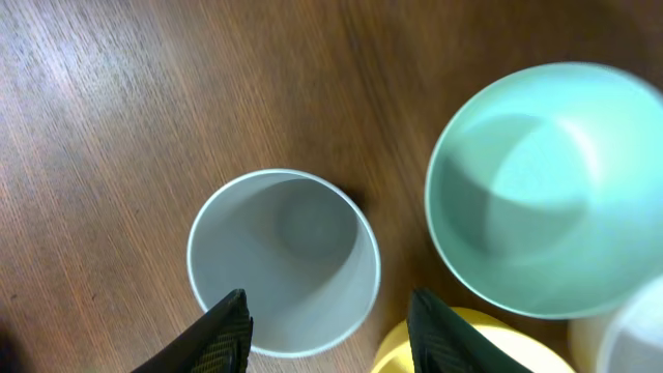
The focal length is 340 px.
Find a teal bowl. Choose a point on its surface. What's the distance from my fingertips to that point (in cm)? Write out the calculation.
Where the fingertips would meet: at (329, 306), depth ≈ 9.5 cm
Teal bowl: at (544, 179), depth ≈ 20.1 cm
Forward = object depth - fingertip depth = 20.1 - 9.5 = 10.6 cm
Right of the fingertips ≈ 12.9 cm
Down from the fingertips ≈ -3.8 cm
Total distance = √(forward² + right² + down²) = √(10.6² + 12.9² + (-3.8)²) = 17.1 cm
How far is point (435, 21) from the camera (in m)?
0.200
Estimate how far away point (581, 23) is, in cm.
19.3
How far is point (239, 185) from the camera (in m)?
0.145
